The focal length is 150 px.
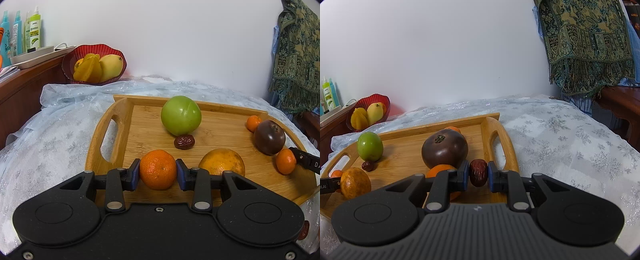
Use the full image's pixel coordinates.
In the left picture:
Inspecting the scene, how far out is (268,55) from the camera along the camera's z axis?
543 millimetres

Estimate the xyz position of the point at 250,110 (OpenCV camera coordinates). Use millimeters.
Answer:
(228, -39, 319)

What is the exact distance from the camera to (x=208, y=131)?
25.4 cm

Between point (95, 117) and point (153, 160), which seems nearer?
point (153, 160)

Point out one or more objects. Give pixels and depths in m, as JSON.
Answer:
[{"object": "dark purple tomato", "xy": [269, 137], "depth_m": 0.199}, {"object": "bamboo tray", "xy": [140, 120], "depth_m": 0.259}, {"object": "red bowl", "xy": [68, 66], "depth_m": 0.389}, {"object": "green fruit", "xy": [181, 117], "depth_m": 0.202}, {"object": "mandarin", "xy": [158, 169], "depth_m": 0.131}]

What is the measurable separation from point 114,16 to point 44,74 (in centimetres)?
35.3

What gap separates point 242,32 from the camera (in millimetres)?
492

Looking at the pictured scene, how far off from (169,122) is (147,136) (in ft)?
0.13

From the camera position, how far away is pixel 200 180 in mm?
86

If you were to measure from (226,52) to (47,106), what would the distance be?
683mm

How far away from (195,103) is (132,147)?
11.0 centimetres

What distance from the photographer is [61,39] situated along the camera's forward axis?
47.5 cm

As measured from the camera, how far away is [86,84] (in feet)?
1.22

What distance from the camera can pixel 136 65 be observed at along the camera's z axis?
0.58m

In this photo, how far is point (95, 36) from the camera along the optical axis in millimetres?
494

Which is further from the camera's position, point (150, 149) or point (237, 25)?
point (237, 25)

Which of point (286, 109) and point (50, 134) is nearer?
point (50, 134)

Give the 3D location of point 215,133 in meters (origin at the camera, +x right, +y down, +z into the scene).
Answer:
(0.099, 0.013, 0.252)
